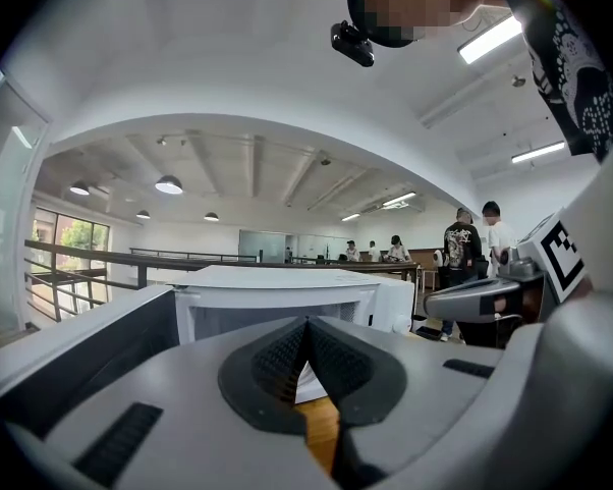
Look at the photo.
Is point (335, 282) further back in the scene than point (425, 237)?
Options: No | Yes
Answer: No
State how much farther from the camera point (245, 162) is than point (391, 150).
Options: 6.89 m | 1.05 m | 3.68 m | 1.96 m
Answer: 1.96 m
Which is farther from the spot the photo was taken from, point (347, 331) or point (231, 216)?
Options: point (347, 331) | point (231, 216)
Answer: point (231, 216)
